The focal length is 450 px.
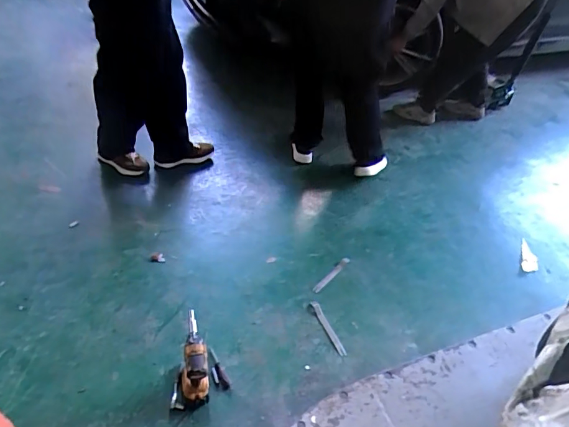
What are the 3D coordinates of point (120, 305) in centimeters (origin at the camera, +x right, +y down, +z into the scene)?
(-57.2, 32.2, 157.4)

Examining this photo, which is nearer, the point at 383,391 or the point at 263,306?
the point at 383,391

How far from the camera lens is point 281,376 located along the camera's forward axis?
4.859 feet

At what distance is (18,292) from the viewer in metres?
1.495

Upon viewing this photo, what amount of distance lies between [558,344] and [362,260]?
1.081m

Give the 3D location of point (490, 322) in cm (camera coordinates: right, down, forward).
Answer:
(72.5, 38.2, 156.9)

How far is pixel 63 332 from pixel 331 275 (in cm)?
96.9

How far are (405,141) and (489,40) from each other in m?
0.616

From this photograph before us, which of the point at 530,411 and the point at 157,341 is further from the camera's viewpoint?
the point at 157,341

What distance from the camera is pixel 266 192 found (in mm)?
2033

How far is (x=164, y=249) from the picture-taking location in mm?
1725

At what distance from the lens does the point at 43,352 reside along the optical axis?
142.0 cm

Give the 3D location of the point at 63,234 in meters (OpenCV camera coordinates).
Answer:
(-0.816, 0.078, 1.660)

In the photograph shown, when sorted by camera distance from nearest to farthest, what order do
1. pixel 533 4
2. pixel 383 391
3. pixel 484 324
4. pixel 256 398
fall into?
pixel 383 391
pixel 256 398
pixel 484 324
pixel 533 4

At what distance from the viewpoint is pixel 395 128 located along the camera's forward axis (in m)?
2.466

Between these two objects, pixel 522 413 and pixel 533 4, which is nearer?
pixel 522 413

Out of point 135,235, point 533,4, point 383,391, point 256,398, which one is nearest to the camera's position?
point 383,391

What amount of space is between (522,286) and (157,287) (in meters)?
1.487

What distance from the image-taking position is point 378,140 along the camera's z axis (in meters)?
2.178

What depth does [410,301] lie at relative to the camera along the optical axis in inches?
66.41

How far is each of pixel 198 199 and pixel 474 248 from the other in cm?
125.6

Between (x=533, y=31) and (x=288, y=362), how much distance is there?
2059mm

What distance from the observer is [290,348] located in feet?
5.090
